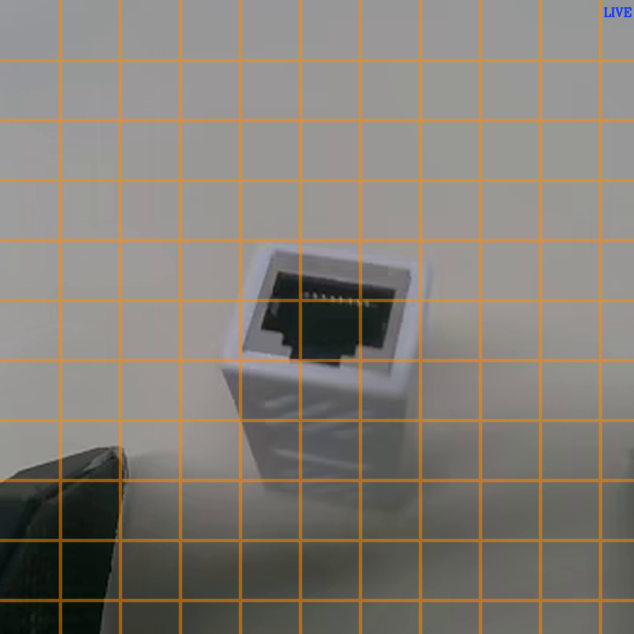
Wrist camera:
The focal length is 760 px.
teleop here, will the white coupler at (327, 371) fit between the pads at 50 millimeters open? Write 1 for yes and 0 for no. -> 1
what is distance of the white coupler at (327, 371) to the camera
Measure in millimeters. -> 77
